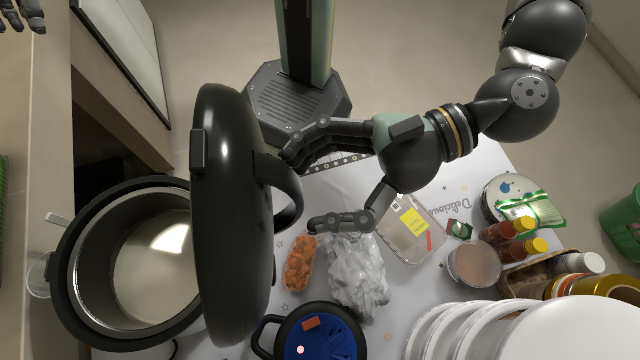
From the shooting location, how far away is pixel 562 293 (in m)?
0.54

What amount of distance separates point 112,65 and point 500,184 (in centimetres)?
137.8

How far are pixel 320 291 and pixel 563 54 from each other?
0.58 meters

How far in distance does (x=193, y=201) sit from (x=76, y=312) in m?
0.43

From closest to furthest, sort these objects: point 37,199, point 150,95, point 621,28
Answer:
point 37,199 < point 150,95 < point 621,28

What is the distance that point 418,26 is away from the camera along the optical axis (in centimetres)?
200.3

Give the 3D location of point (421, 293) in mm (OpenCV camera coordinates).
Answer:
(227, 254, 683)

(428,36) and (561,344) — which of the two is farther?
(428,36)

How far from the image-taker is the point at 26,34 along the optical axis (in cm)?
74.8

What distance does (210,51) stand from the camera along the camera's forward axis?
187.3 cm

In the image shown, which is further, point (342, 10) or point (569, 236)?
point (342, 10)

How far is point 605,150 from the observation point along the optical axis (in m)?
1.68

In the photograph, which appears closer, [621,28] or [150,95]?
[150,95]

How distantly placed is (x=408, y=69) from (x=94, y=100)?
5.230 ft

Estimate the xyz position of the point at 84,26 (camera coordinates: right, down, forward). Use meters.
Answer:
(-0.796, -0.519, 1.033)

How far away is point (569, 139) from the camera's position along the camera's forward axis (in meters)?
1.70

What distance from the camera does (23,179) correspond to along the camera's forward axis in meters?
0.60

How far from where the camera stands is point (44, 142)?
0.68m

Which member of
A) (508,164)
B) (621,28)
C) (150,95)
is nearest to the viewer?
(508,164)

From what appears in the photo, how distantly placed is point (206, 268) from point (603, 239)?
1.94 m

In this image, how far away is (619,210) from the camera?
1389 mm

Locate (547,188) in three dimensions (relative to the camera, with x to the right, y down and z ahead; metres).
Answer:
(1.177, 0.044, 1.580)

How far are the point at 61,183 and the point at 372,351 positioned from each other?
2.564 ft
